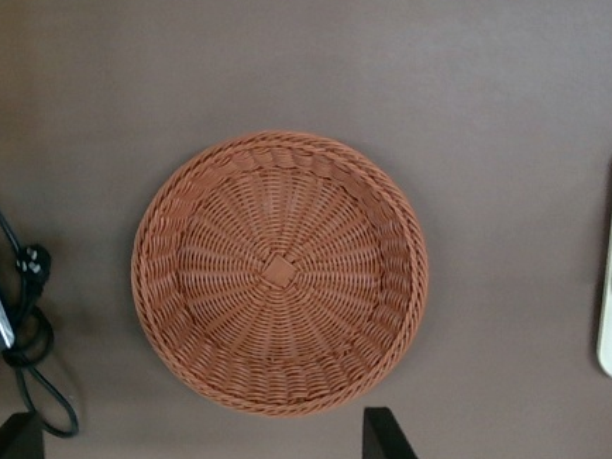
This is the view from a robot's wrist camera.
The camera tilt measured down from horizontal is 80°.
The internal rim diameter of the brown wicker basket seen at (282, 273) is 27.5 cm.
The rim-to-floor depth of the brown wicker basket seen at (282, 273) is 4.6 cm.
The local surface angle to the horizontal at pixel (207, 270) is 2°.
